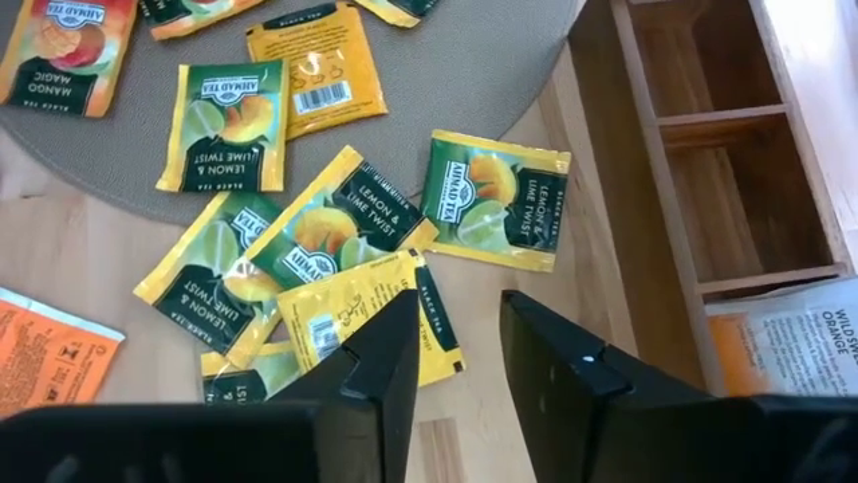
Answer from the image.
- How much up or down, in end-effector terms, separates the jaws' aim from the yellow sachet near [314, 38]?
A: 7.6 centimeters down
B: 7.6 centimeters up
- B
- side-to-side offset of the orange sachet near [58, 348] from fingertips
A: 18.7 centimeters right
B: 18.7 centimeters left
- B
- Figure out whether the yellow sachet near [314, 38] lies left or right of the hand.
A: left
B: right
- A
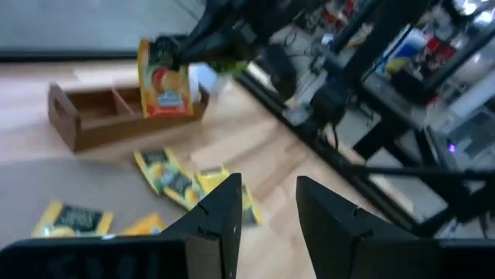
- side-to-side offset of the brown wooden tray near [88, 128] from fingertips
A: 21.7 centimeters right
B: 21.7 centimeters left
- B
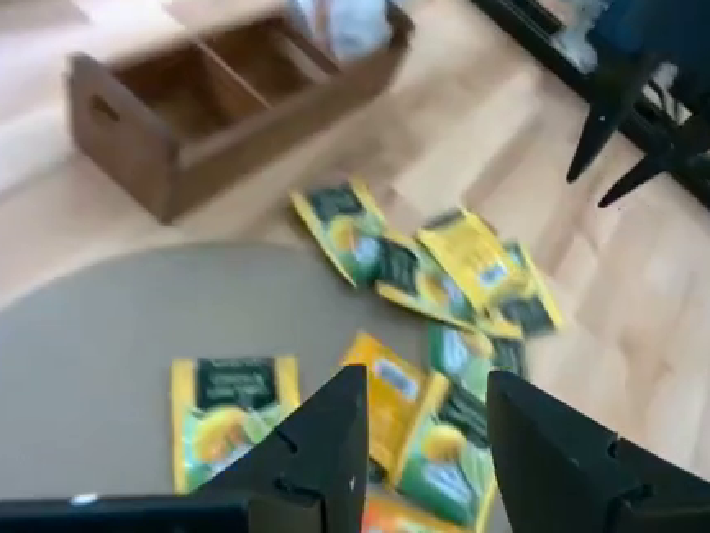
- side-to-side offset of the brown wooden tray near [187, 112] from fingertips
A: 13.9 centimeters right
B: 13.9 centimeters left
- B
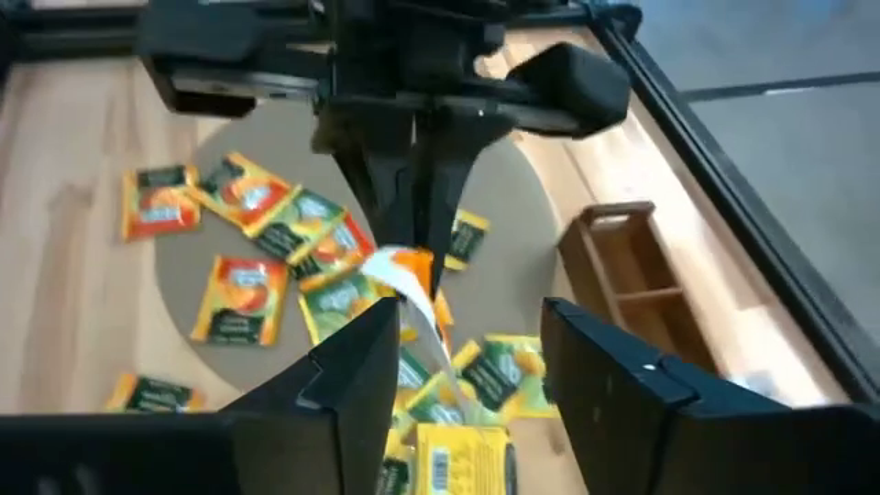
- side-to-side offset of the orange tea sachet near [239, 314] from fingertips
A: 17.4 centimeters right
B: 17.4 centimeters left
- B
